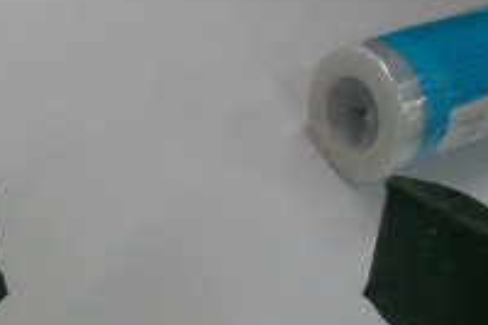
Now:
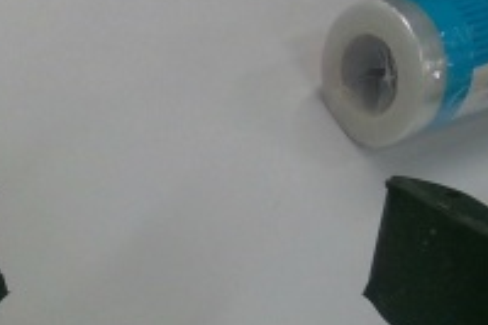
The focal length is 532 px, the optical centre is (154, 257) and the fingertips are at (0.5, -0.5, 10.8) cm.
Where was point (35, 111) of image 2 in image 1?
[34, 130]
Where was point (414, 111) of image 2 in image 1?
[395, 149]
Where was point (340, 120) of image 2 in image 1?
[327, 155]
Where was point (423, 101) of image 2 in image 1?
[403, 140]
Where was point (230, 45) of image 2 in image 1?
[222, 82]
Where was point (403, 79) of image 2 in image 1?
[384, 119]
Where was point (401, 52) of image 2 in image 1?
[381, 94]
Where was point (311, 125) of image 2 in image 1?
[299, 159]
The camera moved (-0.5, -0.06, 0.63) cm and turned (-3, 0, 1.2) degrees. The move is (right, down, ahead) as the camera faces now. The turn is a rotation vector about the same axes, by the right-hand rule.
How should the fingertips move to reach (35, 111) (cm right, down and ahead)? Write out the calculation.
Match in image 1: (34, 130)
Lens distortion: small
Corrected for the turn = (34, 130) rotated by (3, 0, -1.2) degrees = (29, 103)
Disparity in y = 103 - 111 = -8 px, too small to triangulate
Depth by eye ≈ 23.0 cm
Right of the camera = (x - centre x) · depth / focal length = (35 - 154) · 23.0 / 532 = -5.1 cm
Down from the camera = (y - centre y) · depth / focal length = (111 - 257) · 23.0 / 532 = -6.3 cm
Offset = (right, down, depth) - fingertips = (-5.1, -6.3, 23.0) - (0.5, -0.5, 10.8) = (-5.6, -5.8, 12.2) cm
Between the fingers? no
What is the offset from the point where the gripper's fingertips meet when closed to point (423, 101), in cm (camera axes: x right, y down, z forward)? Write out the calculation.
Match in image 1: (403, 140)
Lens distortion: small
Corrected for the turn = (403, 140) rotated by (3, 0, -1.2) degrees = (403, 105)
Disparity in x = 403 - 423 = -20 px
Pixels from centre = 403 - 154 = 249 px
Depth = (focal length · move right - pixels from centre · move ahead) / disparity = (532 · (-0.5) - 249 · 0.63) / (-20) = (-266 - 156.87) / (-20) = -422.87 / (-20) = 21.1 cm
Right of the camera = (x - centre x) · depth / focal length = (423 - 154) · 21.1 / 532 = 10.7 cm
Down from the camera = (y - centre y) · depth / focal length = (101 - 257) · 21.1 / 532 = -6.2 cm
Offset = (right, down, depth) - fingertips = (10.7, -6.2, 21.1) - (0.5, -0.5, 10.8) = (10.2, -5.7, 10.3) cm
Between the fingers? no
